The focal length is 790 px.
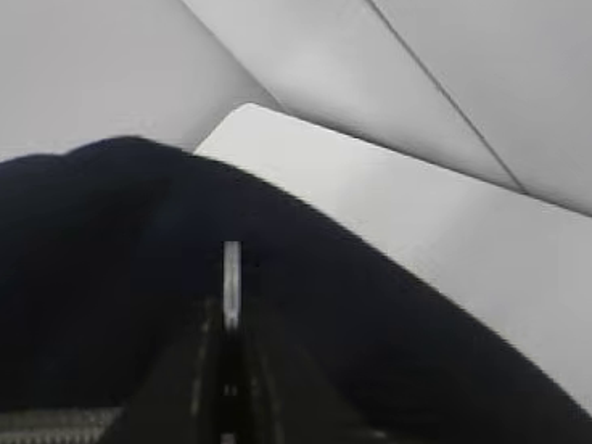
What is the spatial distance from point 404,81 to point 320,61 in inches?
4.65

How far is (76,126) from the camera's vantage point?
74.6 cm

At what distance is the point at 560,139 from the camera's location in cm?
32.3

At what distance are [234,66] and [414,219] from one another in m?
0.40

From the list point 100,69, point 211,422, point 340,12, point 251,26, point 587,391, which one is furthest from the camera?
point 100,69

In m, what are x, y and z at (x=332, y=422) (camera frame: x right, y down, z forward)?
(0.004, 0.021, 0.085)

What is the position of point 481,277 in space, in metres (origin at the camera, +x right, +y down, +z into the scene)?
(0.086, 0.025, 0.377)

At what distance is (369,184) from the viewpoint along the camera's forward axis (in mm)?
508

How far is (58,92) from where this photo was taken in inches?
28.65

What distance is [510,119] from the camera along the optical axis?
13.52 inches

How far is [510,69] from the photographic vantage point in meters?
0.30

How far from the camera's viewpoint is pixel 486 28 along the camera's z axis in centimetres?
29.0

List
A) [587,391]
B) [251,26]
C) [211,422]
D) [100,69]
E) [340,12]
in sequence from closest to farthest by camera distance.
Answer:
[211,422]
[587,391]
[340,12]
[251,26]
[100,69]

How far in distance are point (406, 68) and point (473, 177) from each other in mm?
90

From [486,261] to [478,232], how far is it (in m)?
0.02

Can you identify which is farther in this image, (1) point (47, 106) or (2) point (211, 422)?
(1) point (47, 106)

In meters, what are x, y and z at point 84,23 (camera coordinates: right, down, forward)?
(-0.197, -0.185, 0.717)

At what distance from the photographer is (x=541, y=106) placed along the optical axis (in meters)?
0.31

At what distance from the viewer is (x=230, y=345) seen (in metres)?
0.10

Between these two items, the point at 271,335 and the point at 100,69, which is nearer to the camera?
the point at 271,335

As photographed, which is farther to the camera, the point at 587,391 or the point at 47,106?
the point at 47,106

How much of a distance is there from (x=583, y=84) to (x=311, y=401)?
21.6 cm

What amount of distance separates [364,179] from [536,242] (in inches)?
6.52
